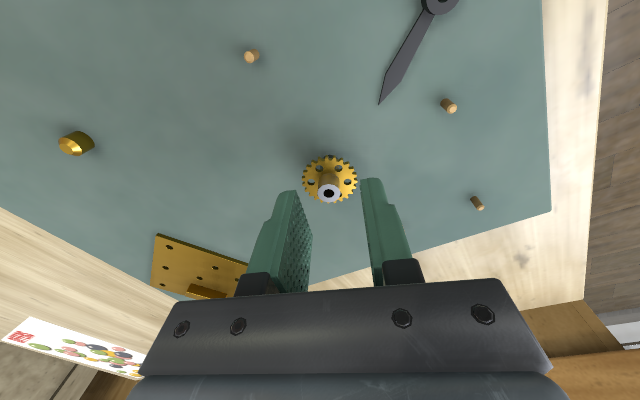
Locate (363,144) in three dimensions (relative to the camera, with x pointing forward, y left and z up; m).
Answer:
(0.158, -0.030, 0.038)

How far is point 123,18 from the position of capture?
0.121 meters

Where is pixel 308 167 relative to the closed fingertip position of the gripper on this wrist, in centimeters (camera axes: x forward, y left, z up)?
(1.3, 1.5, 2.6)

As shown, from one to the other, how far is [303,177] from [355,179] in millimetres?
33

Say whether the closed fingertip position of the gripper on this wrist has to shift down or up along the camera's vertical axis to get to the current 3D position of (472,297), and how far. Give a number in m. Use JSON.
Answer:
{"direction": "down", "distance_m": 0.017}

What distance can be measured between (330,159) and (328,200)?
0.025 m

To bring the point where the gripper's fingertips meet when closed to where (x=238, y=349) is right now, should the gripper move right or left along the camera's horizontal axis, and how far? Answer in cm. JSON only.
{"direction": "left", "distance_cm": 2.9}

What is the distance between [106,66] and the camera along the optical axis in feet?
0.445

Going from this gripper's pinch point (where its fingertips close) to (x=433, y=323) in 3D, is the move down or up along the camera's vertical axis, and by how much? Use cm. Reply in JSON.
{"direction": "down", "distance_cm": 2.2}

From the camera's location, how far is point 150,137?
163 millimetres

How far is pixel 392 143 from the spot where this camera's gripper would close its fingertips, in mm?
65

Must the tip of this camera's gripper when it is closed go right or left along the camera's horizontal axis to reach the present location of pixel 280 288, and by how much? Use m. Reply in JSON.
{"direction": "left", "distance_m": 0.023}

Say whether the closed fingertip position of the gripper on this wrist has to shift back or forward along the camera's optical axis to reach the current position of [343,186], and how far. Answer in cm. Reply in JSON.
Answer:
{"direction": "forward", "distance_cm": 2.1}

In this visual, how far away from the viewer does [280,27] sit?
0.120m

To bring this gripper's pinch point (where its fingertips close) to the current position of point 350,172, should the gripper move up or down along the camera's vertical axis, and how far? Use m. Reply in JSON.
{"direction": "up", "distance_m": 0.023}

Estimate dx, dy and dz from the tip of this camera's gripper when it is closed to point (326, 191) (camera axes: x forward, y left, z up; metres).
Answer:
(0.016, 0.004, 0.012)

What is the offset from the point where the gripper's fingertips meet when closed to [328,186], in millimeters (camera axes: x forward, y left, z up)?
(6, 3, 14)

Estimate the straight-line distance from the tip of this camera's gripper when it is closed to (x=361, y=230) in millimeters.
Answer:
88

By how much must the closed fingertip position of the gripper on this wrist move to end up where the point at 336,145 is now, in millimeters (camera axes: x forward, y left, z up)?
(29, -4, 44)

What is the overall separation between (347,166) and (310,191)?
1.21 inches
